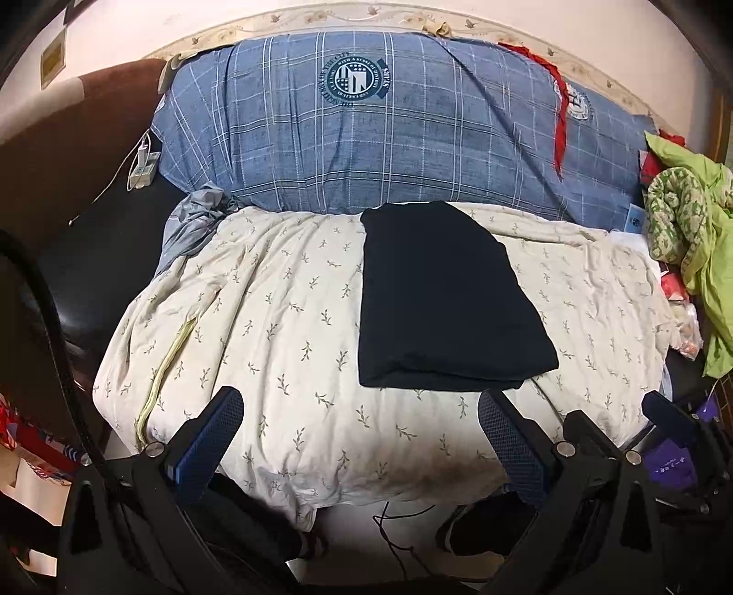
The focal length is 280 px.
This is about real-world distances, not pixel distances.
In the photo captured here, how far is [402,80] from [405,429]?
0.671 meters

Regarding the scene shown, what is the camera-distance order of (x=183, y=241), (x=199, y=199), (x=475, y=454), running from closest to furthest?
(x=475, y=454), (x=183, y=241), (x=199, y=199)

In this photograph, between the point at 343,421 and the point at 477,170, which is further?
the point at 477,170

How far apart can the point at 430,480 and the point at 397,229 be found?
36.2cm

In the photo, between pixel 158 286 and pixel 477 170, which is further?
pixel 477 170

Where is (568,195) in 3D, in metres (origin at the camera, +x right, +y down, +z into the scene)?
(0.546, -0.297, 0.556)

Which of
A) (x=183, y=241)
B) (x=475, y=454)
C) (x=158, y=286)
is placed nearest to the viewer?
(x=475, y=454)

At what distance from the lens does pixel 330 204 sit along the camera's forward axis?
0.622 metres

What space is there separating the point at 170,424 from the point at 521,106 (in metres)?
0.915

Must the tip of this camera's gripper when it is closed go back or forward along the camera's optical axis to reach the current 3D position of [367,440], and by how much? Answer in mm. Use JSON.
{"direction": "forward", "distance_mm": 156}

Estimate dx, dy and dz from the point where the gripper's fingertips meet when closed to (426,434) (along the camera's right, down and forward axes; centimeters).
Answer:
(7.2, 10.6, 15.8)

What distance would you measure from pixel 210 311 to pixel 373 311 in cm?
23.7

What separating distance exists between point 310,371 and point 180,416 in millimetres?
181

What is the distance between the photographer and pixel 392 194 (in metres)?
0.607

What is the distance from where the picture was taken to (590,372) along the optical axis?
0.315m

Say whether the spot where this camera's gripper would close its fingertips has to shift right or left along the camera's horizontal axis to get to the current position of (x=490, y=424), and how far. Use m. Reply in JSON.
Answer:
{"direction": "right", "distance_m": 0.052}

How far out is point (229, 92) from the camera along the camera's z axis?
473mm

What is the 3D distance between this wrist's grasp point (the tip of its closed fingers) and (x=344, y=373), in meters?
0.205

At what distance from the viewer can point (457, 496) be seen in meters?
0.293

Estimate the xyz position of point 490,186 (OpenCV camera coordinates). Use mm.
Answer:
(306, -290, 579)

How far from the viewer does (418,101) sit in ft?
1.644

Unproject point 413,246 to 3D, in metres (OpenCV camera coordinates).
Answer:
(0.074, -0.089, 0.400)

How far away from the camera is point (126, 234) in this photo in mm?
415

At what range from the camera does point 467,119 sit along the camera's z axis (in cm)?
50.9

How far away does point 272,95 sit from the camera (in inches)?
19.14

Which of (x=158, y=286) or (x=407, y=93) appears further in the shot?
(x=407, y=93)

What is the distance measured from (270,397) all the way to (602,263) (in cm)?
69.7
